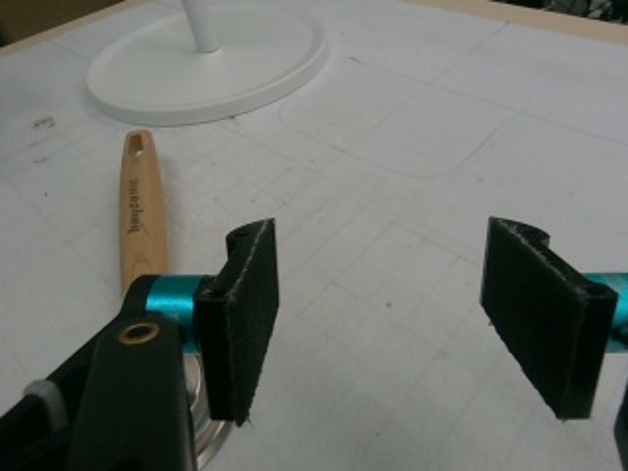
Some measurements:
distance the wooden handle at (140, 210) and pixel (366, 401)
They're about 148 mm apart.
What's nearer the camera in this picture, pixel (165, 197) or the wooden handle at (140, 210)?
That would be the wooden handle at (140, 210).
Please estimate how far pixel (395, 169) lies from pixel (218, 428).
Estimated: 166 mm.
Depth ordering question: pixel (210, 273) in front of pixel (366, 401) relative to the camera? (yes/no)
No.
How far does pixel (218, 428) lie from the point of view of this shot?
Roughly 160 mm from the viewpoint.
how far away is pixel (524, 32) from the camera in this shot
Estimated at 351 mm.
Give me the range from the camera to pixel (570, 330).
Estimated at 64 mm.
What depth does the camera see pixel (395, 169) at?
Its depth is about 251 mm.
